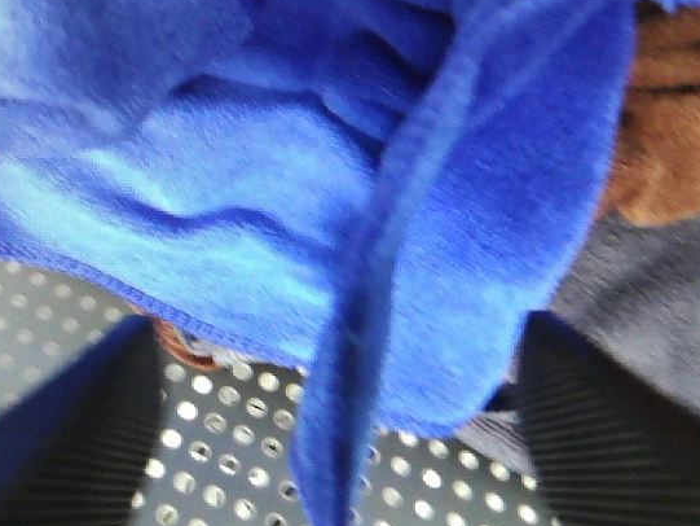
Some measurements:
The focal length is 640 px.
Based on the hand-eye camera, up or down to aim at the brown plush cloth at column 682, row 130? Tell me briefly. Up, in its own frame.
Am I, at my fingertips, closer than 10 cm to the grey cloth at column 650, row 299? Yes
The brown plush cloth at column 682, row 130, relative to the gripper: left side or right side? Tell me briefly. From what I can see, right.
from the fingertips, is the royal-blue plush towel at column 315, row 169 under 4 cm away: No
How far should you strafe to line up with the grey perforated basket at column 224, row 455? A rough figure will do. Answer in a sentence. It's 4 cm left.
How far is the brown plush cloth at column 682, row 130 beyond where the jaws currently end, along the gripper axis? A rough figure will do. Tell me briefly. 3 cm from the fingertips.
